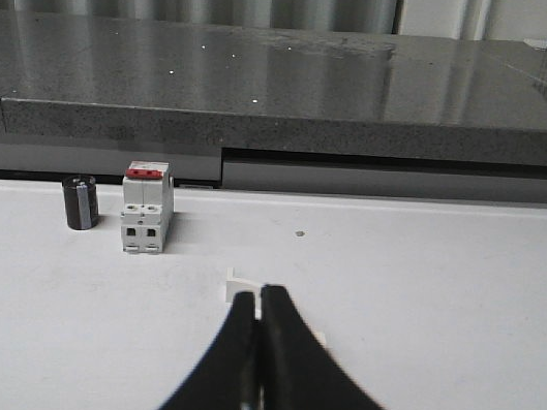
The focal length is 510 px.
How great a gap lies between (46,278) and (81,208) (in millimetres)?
78

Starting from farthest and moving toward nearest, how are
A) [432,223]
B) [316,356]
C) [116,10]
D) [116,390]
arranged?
[116,10]
[432,223]
[116,390]
[316,356]

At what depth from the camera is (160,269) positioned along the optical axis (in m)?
0.441

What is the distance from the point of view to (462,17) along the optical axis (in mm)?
1234

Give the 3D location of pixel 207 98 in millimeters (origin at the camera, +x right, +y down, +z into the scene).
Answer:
(-77, -124, 586)

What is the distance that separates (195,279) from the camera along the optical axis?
0.432m

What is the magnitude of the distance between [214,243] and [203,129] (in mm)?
137

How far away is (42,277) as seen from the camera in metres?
0.419

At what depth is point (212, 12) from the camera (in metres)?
1.240

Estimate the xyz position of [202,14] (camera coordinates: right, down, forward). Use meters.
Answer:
(-0.174, -0.463, 1.225)

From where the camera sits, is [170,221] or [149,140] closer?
[170,221]

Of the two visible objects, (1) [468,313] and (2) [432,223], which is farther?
(2) [432,223]

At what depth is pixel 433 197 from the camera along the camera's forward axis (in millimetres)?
607

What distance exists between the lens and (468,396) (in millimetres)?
345

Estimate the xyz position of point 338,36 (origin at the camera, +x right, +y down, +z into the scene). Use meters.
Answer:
(0.141, -0.365, 1.100)

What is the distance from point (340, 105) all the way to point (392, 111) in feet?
0.197

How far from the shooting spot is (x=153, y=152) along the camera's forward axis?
56.2 cm

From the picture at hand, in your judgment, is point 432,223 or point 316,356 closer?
point 316,356

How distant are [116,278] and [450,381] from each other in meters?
0.266

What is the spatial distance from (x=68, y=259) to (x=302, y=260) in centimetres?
20.7

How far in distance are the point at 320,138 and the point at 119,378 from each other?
330 mm

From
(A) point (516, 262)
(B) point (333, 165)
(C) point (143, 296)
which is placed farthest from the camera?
(B) point (333, 165)

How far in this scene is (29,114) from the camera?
536mm
